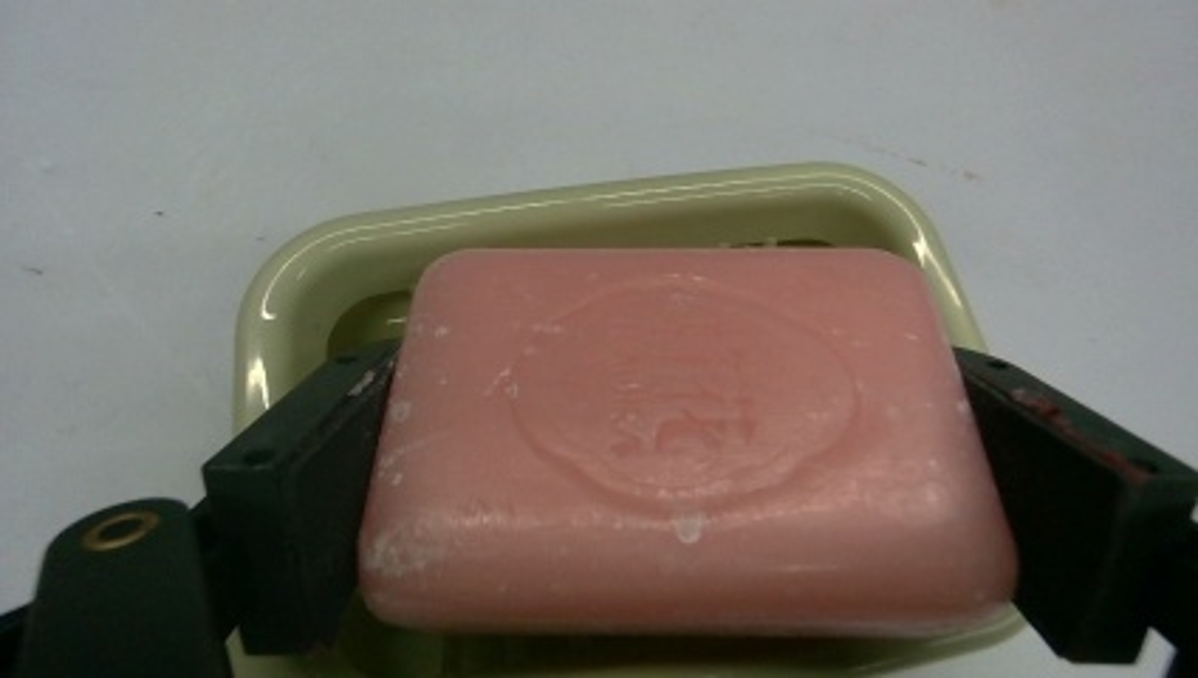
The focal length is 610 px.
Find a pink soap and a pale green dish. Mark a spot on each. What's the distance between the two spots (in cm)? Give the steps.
Pink soap: pixel (685, 459), depth ≈ 6.5 cm
Pale green dish: pixel (326, 298), depth ≈ 10.4 cm
Gap across the image ≈ 5.9 cm
Depth gap = 10.4 - 6.5 = 3.9 cm
Distance = √(gap across the image² + depth gap²) = √(5.9² + 3.9²) = 7.1 cm
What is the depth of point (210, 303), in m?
0.130
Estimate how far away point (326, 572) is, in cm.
6.5
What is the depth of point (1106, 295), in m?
0.148
